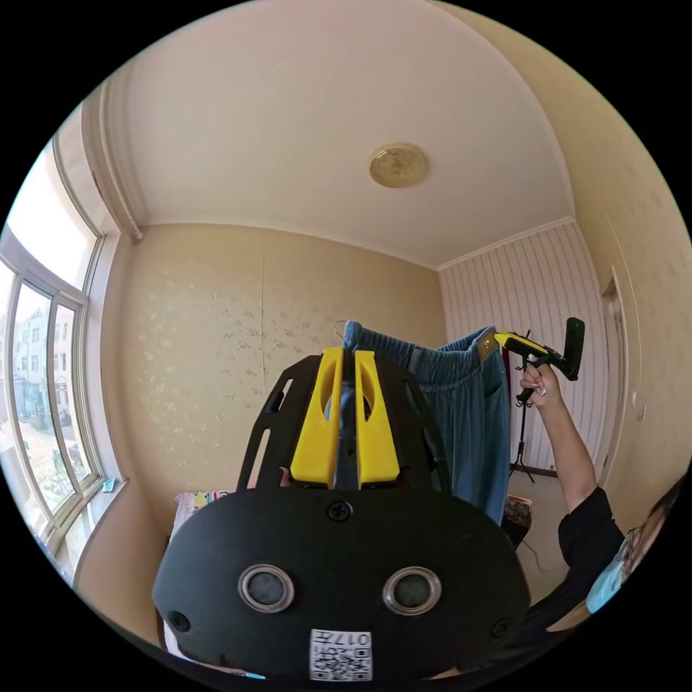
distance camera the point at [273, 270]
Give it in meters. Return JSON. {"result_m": 2.05}
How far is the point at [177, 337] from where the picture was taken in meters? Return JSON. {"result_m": 1.58}
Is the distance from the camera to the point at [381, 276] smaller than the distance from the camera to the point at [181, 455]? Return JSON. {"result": false}
